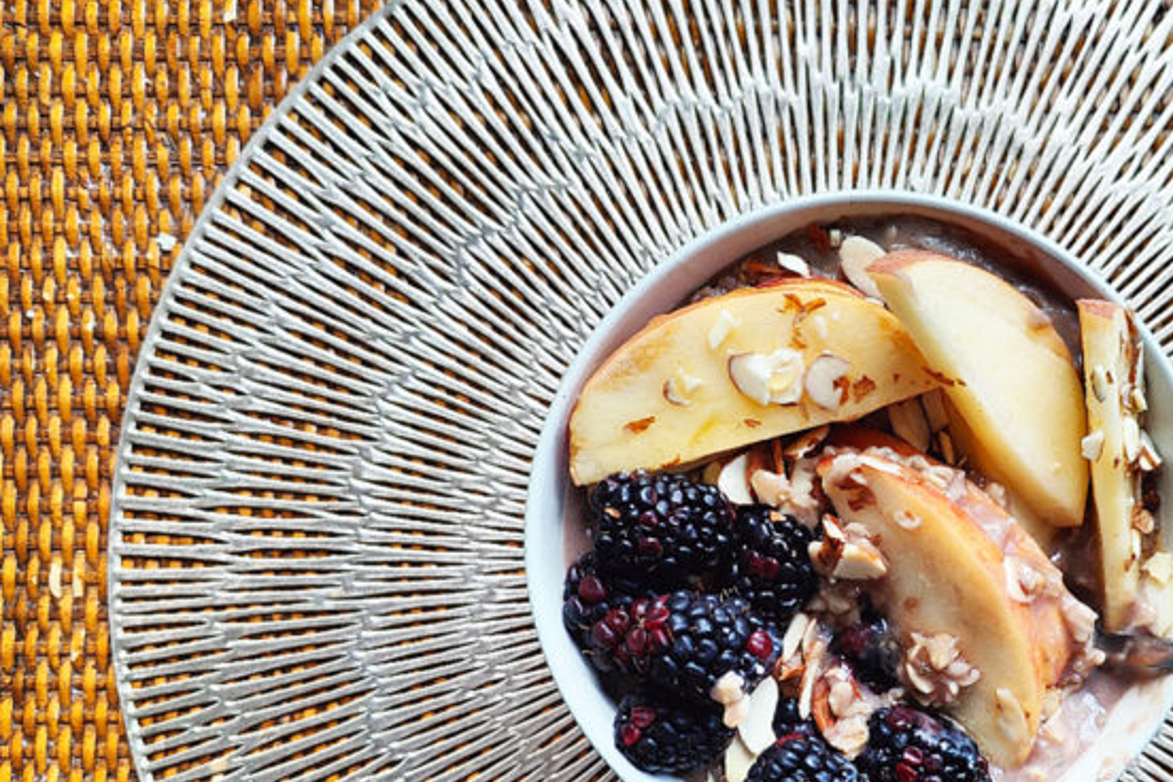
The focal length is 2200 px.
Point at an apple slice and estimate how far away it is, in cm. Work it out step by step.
Location: (742, 377)
Endpoints: (568, 428), (908, 334)
Span in the image = √((908 - 568)² + (428 - 334)²) = 353 px
True span ≈ 7.8 cm
Distance = focal length · true span / span in the image = 2200 · 7.8 / 353 = 48.6 cm
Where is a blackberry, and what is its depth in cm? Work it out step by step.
Location: (687, 642)
Endpoints: (591, 638), (778, 647)
Span in the image = √((778 - 591)² + (647 - 638)²) = 187 px
True span ≈ 4.0 cm
Distance = focal length · true span / span in the image = 2200 · 4.0 / 187 = 47.1 cm
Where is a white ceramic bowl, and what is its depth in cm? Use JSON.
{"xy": [570, 513], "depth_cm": 49.8}
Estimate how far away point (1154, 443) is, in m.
0.499
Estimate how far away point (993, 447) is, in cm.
48.6
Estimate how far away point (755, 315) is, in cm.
48.4
